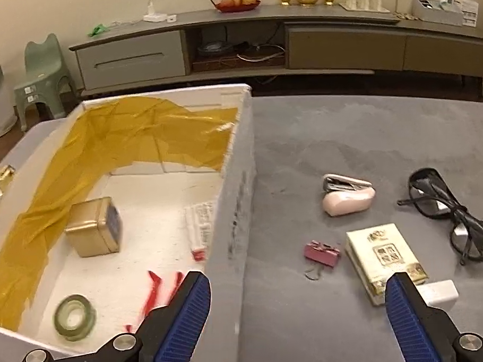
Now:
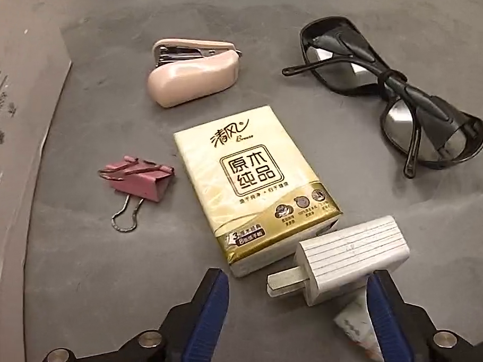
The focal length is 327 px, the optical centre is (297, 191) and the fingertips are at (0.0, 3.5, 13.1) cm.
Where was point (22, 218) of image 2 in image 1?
[245, 263]
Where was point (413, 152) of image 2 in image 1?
[466, 252]
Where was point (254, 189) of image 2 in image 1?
[389, 263]
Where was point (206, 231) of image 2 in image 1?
[360, 283]
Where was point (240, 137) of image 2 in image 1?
[381, 238]
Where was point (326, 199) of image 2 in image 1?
[421, 270]
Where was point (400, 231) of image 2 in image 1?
[455, 288]
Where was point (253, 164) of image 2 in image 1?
[388, 252]
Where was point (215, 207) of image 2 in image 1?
[371, 270]
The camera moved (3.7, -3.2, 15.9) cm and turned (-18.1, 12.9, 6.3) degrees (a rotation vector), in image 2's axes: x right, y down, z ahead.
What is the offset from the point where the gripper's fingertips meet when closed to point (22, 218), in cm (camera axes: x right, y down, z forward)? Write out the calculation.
Match in image 1: (245, 263)
Lens distortion: too large to triangulate
Estimated depth ≈ 13.1 cm
Right of the camera ≈ -15.0 cm
Down from the camera ≈ 1.5 cm
From the fingertips = (right, down, depth) - fingertips = (-15.0, 1.5, 13.1) - (0.0, 3.5, 13.1) = (-15.0, -2.0, 0.0) cm
If I closed now, would that point be between the fingertips? no
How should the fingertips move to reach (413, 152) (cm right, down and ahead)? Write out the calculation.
Match in image 1: (466, 252)
Lens distortion: too large to triangulate
Estimated depth ≈ 17.7 cm
Right of the camera ≈ 6.6 cm
Down from the camera ≈ -2.2 cm
From the fingertips = (right, down, depth) - fingertips = (6.6, -2.2, 17.7) - (0.0, 3.5, 13.1) = (6.6, -5.7, 4.6) cm
If I closed now, would that point be between the fingertips? no
